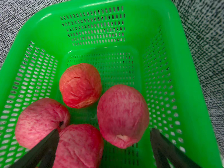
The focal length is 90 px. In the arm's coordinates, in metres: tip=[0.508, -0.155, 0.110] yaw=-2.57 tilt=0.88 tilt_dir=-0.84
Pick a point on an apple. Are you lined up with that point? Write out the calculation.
Apple: at (122, 115)
Spot straight below the gripper: (108, 133)
Offset right in the picture ~ 0.017 m
Offset up in the picture ~ 0.020 m
Picture right, in the arm's axes = (cos(yaw), sin(yaw)) = (cos(-2.57), sin(-2.57)) = (-0.841, -0.541)
Picture up, in the arm's axes = (-sin(yaw), cos(yaw)) = (0.541, -0.841)
Move = offset right * picture right + offset up * picture up = 0.017 * (-0.841, -0.541) + 0.020 * (0.541, -0.841) = (-0.003, -0.026) m
Goal = tip + move = (0.508, -0.155) + (-0.003, -0.026) = (0.505, -0.181) m
Distance to move = sqrt((-0.003)**2 + (-0.026)**2) = 0.026 m
Lined up (within 0.02 m)? 0.026 >= 0.02, so no
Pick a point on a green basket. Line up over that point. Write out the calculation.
Green basket: at (90, 26)
Spot straight below the gripper: (108, 133)
Offset right in the picture ~ -0.038 m
Offset up in the picture ~ 0.189 m
Picture right, in the arm's axes = (cos(yaw), sin(yaw)) = (cos(-2.57), sin(-2.57)) = (-0.841, -0.541)
Picture up, in the arm's axes = (-sin(yaw), cos(yaw)) = (0.541, -0.841)
Move = offset right * picture right + offset up * picture up = -0.038 * (-0.841, -0.541) + 0.189 * (0.541, -0.841) = (0.134, -0.138) m
Goal = tip + move = (0.508, -0.155) + (0.134, -0.138) = (0.642, -0.293) m
Distance to move = sqrt(0.134**2 + (-0.138)**2) = 0.192 m
Lined up already (within 0.02 m)? 0.192 >= 0.02, so no
